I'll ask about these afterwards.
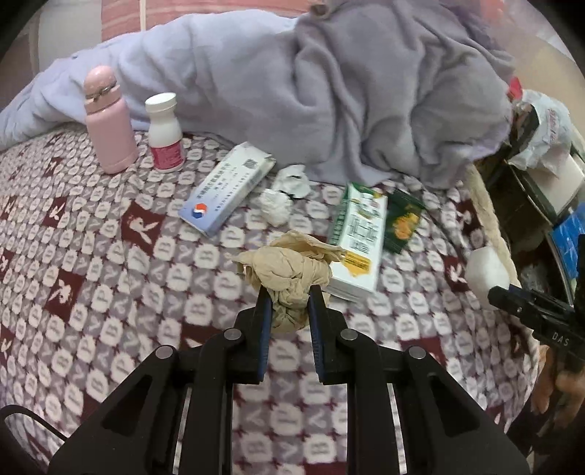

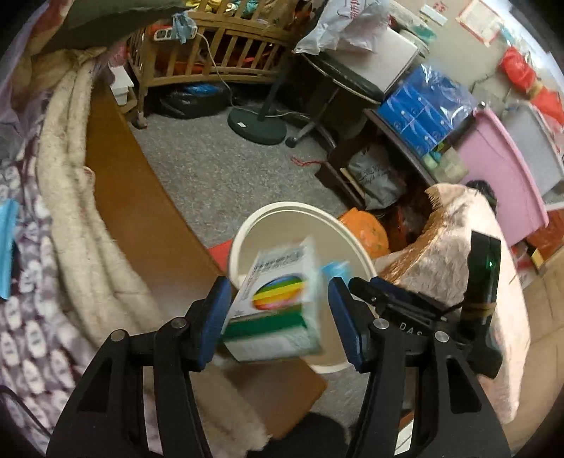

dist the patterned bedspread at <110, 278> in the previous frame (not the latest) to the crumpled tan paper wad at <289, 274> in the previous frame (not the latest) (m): 0.193
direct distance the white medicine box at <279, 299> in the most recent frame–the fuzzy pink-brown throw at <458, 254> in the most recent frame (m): 0.458
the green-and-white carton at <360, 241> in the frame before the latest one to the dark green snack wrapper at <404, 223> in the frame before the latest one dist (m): 0.079
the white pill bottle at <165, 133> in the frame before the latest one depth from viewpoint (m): 0.233
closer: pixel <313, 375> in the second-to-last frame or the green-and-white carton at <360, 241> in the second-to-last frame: pixel <313, 375> in the second-to-last frame
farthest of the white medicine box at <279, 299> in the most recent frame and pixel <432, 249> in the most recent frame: pixel <432, 249> in the most recent frame
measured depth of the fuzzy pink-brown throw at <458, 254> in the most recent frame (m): 0.347
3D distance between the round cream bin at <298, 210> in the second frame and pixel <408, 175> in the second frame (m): 0.736
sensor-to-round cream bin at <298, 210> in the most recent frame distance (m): 0.365
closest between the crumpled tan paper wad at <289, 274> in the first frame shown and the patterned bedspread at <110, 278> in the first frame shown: crumpled tan paper wad
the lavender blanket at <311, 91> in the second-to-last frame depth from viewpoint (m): 0.208
